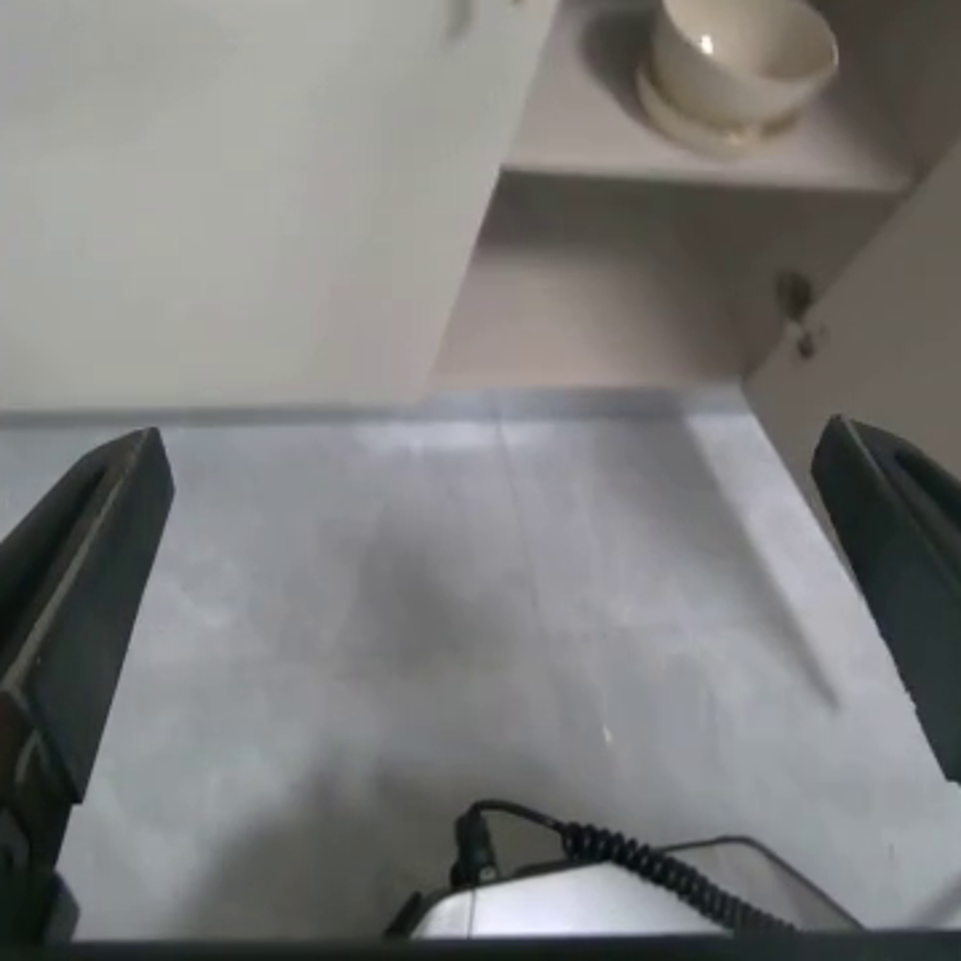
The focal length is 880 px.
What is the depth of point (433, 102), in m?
0.559
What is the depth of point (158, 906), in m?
0.699
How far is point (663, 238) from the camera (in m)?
1.034
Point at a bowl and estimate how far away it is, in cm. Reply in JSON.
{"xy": [759, 81], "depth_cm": 62.2}
